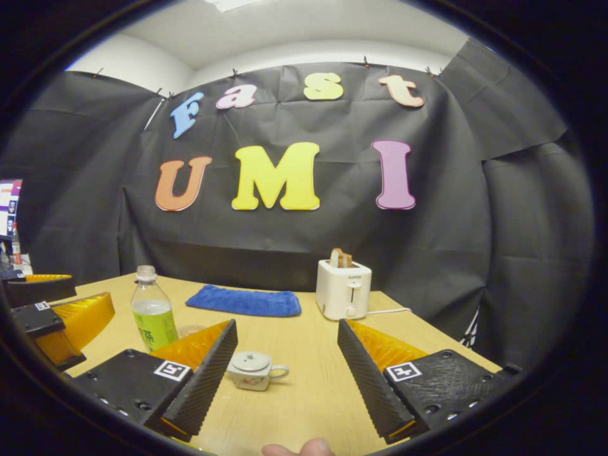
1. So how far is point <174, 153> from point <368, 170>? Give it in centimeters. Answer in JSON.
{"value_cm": 96.8}
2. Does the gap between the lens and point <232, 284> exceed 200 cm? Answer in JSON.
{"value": false}
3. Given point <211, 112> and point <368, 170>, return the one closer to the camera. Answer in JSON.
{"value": "point <368, 170>"}
